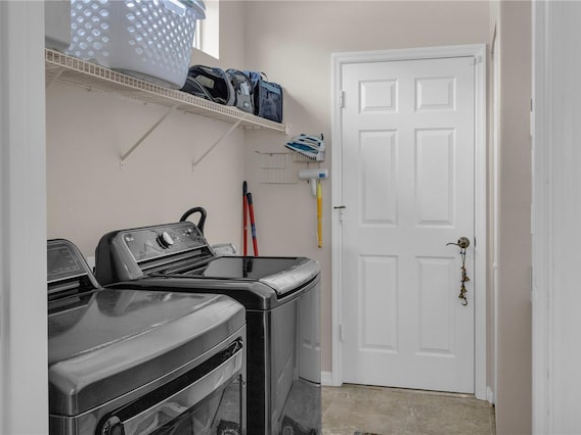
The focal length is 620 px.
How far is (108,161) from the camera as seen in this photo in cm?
251

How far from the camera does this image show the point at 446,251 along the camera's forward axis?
12.2 ft

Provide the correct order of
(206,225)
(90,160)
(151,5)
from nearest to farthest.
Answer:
1. (151,5)
2. (90,160)
3. (206,225)

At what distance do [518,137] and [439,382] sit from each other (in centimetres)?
173

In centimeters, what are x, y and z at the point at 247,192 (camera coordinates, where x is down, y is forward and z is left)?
(-16, 398, 28)

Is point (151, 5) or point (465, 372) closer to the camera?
point (151, 5)

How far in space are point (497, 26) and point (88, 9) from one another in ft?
6.05

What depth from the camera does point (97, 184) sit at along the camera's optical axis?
7.97 feet

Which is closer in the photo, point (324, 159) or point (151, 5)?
point (151, 5)

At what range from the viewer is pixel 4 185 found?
2.29 ft

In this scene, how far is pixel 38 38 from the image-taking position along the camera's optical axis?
0.75m

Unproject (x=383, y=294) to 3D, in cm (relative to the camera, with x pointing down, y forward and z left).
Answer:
(47, 382, -57)

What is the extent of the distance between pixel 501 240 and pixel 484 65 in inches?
54.3

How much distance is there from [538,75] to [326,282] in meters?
3.15

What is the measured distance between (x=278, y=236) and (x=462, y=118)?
1.34 m

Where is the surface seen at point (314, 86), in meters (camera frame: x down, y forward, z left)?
(-0.83, 3.92, -0.15)

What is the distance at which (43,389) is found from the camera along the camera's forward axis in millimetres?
788

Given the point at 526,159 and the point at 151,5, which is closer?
the point at 151,5

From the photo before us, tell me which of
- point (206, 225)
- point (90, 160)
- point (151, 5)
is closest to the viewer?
point (151, 5)

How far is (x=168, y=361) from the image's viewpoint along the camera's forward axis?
1.31 m

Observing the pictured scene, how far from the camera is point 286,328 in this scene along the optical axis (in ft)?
6.75

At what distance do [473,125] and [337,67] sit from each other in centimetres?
90

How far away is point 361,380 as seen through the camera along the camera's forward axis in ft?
12.7
